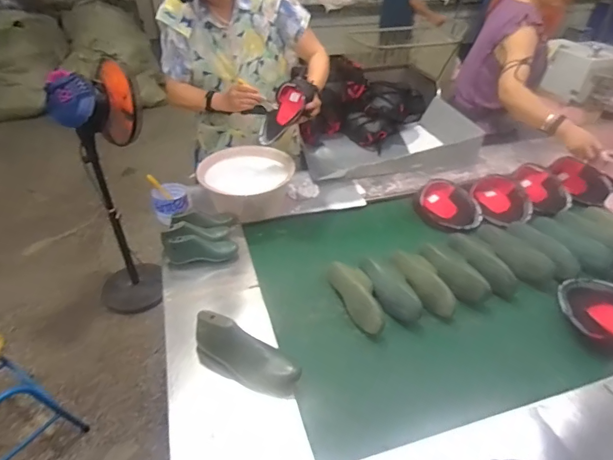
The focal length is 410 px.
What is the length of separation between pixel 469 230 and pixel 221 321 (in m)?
0.84

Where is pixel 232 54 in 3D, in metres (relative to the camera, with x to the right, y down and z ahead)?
(-0.237, -0.562, 1.316)

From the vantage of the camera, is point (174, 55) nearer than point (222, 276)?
No

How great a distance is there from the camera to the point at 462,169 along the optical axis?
1.64 metres

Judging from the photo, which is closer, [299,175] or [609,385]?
[609,385]

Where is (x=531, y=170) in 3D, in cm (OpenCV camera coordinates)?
(83.0, -22.1, 152.2)

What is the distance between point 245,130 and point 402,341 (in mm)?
918

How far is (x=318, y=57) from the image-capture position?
1.39 meters

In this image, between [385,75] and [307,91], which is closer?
[307,91]

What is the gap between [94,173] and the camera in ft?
5.58

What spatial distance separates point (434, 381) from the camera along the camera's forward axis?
2.829ft

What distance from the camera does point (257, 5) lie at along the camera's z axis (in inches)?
50.94

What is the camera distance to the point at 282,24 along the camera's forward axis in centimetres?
134.1

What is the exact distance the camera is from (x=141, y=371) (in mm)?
1715

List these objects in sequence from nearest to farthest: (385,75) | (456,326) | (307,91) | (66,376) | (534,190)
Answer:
(456,326) → (307,91) → (534,190) → (66,376) → (385,75)

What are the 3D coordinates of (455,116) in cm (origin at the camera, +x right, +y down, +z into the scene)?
(62.6, -47.7, 173.1)

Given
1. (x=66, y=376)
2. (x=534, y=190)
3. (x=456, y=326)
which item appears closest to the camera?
(x=456, y=326)

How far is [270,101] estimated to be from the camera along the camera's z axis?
1332 millimetres

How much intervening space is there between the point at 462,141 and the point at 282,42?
0.80m

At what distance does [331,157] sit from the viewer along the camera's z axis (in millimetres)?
1662

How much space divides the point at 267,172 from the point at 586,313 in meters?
0.99

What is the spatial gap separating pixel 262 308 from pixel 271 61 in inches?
33.29

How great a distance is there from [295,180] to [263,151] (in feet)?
0.51
